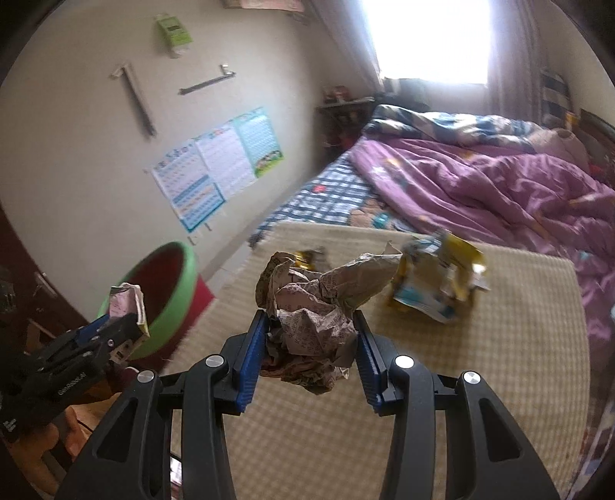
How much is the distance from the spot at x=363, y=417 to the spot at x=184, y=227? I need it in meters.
Looks like 1.695 m.
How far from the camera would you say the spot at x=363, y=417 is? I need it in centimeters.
It's roughly 18.0 cm from the lens.
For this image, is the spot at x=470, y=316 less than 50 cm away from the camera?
yes
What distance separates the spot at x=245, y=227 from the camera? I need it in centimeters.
The spot at x=245, y=227 sits about 200.8 cm away.
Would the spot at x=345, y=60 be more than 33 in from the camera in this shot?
yes
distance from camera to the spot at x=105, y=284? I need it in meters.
1.104 m or so.
